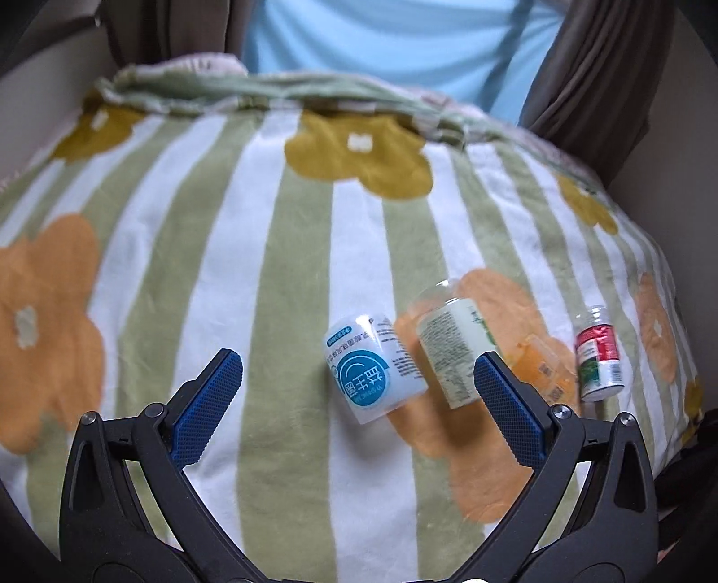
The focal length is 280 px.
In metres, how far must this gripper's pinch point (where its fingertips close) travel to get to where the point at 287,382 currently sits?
0.114

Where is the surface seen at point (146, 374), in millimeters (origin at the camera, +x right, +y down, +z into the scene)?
(-183, 81, 175)

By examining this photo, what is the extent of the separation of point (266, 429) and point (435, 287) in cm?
23.0

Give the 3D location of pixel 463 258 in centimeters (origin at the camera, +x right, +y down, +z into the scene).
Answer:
(14.0, -3.0, 34.9)

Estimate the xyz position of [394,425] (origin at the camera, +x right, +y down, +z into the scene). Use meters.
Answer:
(0.030, 0.124, 0.212)

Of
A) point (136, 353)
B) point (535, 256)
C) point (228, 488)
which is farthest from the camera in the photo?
point (535, 256)

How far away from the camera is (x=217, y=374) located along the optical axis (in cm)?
8.9

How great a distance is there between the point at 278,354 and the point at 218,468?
0.376 feet

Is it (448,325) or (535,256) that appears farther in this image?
(535,256)

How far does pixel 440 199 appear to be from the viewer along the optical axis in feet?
1.315

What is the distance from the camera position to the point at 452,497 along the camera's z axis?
17.9 centimetres

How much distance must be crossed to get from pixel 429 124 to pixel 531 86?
736mm

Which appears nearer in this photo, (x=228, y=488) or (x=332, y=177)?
(x=228, y=488)

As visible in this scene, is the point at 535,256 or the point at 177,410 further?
the point at 535,256

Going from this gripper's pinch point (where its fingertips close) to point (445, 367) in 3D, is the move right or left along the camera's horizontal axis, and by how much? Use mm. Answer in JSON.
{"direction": "right", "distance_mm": 71}

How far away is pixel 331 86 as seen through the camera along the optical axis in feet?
1.539

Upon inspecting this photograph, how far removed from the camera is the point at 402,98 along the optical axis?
50.0 centimetres

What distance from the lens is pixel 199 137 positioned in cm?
34.3

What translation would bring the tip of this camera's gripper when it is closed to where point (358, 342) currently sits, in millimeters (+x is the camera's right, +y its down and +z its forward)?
(0, 8, 57)

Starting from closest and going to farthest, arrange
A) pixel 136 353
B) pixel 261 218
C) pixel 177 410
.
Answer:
1. pixel 177 410
2. pixel 136 353
3. pixel 261 218

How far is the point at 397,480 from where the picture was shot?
183 mm

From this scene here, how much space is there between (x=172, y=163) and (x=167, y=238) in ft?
0.475

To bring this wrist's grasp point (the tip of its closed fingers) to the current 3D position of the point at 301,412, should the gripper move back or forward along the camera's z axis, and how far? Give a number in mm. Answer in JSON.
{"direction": "forward", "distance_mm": 72}

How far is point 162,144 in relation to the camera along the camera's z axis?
0.312 meters

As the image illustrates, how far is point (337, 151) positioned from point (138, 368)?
1.275ft

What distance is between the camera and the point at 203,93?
14.43 inches

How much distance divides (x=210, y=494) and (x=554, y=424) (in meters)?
0.228
